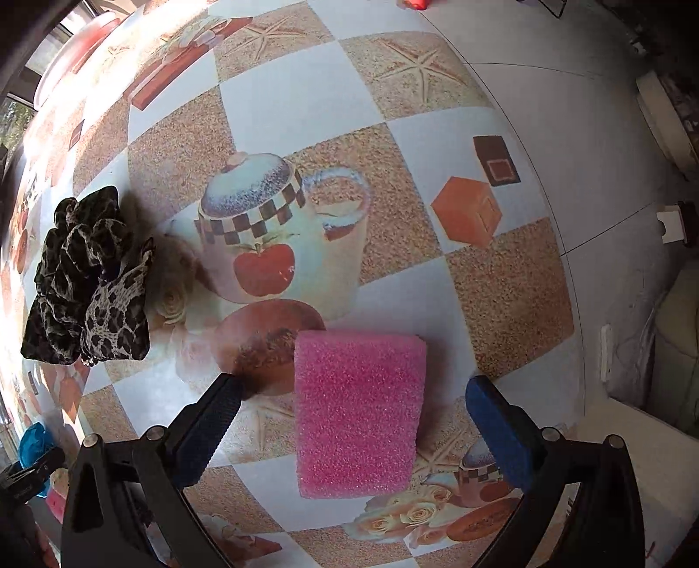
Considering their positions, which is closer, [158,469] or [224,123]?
[158,469]

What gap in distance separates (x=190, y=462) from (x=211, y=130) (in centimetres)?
13.8

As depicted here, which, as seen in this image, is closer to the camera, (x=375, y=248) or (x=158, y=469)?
(x=158, y=469)

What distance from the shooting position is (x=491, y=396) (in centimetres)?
8.9

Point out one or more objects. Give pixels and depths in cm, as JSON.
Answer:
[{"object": "pink sponge", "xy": [358, 411], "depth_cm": 8.9}, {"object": "glossy checkered tablecloth", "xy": [271, 101], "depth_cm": 9.7}]

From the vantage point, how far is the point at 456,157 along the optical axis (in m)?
0.10

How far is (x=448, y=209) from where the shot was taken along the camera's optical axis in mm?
102

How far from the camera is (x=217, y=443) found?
8.2 cm

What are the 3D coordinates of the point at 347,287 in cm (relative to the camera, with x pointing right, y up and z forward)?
(-0.2, 0.4, 10.5)

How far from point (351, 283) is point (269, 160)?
63mm

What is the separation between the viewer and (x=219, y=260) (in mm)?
104

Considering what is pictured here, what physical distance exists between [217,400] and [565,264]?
16.9cm

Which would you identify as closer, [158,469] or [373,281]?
[158,469]

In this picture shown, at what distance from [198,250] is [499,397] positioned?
0.14 m

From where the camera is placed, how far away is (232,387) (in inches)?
3.94

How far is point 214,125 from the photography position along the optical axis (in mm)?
97

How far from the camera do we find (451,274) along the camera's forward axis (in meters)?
0.10

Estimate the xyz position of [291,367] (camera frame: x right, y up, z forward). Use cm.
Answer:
(-2.5, -2.9, 10.8)
